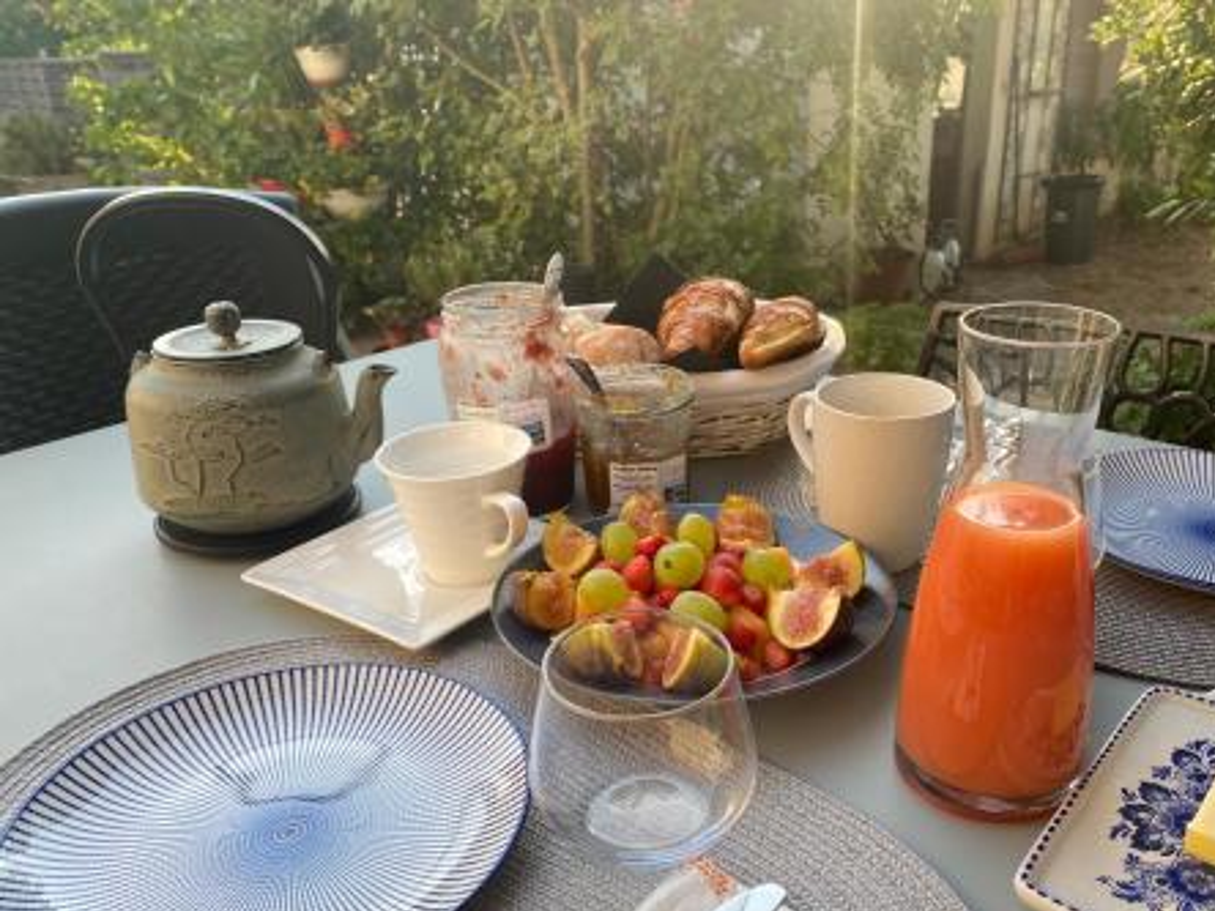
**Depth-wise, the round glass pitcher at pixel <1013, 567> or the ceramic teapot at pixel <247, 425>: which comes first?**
The round glass pitcher.

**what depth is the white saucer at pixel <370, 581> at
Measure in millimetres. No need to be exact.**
982 millimeters.

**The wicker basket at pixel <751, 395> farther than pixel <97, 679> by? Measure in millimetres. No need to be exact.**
226 millimeters.

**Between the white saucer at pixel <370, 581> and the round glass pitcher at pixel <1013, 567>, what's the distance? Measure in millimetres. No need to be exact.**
432 millimeters.

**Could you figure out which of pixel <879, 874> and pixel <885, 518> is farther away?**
Pixel <885, 518>.

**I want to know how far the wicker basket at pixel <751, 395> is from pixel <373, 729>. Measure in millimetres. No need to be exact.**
414 millimeters.

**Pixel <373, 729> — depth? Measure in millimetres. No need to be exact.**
838 millimeters.

